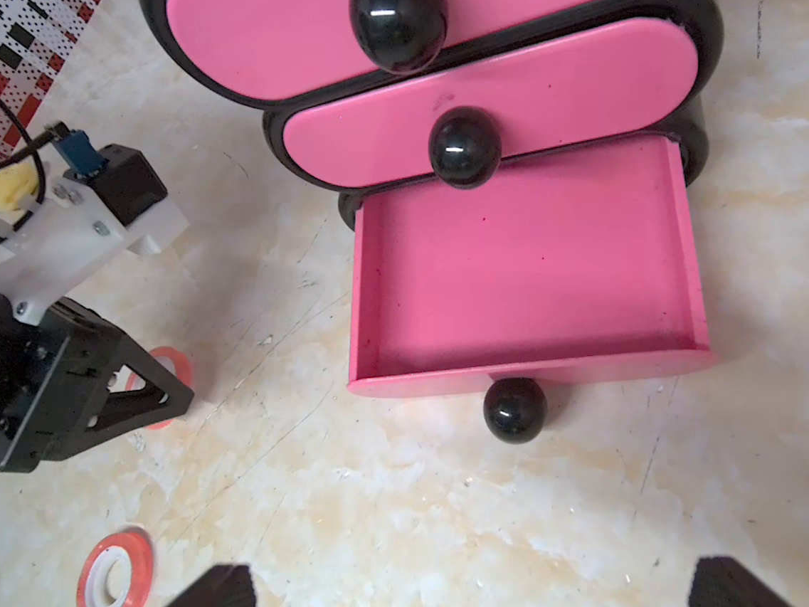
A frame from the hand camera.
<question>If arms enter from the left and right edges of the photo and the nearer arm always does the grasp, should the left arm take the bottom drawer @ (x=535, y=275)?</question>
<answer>No</answer>
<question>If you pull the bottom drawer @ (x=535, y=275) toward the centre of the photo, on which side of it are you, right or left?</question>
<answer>Left</answer>
